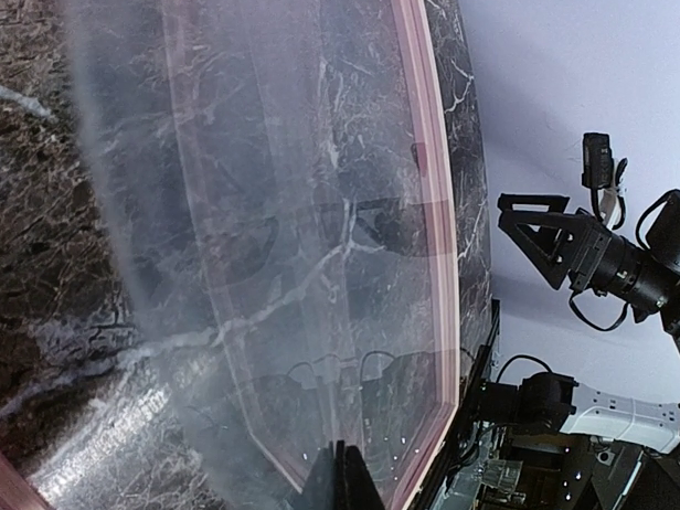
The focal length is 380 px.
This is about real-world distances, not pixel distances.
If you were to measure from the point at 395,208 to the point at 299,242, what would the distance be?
0.336 feet

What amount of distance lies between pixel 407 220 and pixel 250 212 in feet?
0.50

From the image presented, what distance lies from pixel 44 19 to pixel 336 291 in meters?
0.17

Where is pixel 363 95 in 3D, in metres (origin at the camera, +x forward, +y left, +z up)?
(0.207, -0.014, 0.093)

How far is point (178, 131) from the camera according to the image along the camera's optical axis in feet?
0.36

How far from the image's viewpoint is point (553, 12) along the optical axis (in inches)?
16.50

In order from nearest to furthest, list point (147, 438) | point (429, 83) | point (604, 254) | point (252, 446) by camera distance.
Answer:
point (147, 438) < point (252, 446) < point (429, 83) < point (604, 254)

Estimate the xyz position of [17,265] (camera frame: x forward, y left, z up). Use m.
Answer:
(0.069, 0.079, -0.002)

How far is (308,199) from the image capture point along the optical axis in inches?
6.70

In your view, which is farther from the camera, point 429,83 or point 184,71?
point 429,83

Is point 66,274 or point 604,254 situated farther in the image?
point 604,254

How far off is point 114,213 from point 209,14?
3.13 inches

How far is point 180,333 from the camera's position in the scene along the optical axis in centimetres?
11.4

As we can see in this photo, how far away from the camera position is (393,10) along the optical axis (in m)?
0.24

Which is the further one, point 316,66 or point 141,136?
point 316,66

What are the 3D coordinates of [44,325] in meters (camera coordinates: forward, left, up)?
(0.076, 0.076, -0.018)

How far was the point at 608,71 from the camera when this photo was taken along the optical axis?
1.367ft

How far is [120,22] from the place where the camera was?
8.5 cm

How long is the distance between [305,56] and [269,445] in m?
0.18

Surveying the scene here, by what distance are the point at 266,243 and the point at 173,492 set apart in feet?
0.34

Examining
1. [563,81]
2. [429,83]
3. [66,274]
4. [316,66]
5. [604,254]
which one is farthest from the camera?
[563,81]

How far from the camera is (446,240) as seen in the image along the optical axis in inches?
12.02

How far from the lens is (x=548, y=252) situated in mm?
302
